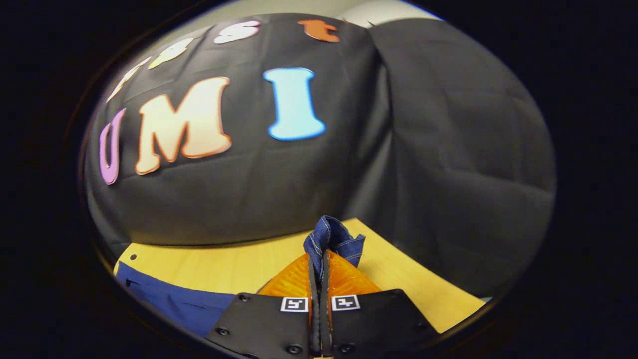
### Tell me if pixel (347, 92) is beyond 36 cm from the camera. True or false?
true

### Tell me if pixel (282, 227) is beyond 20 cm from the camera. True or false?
true

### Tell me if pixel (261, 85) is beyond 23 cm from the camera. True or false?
true

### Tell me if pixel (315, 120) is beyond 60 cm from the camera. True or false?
false

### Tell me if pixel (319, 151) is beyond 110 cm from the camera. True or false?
false

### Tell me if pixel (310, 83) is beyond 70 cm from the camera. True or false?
false

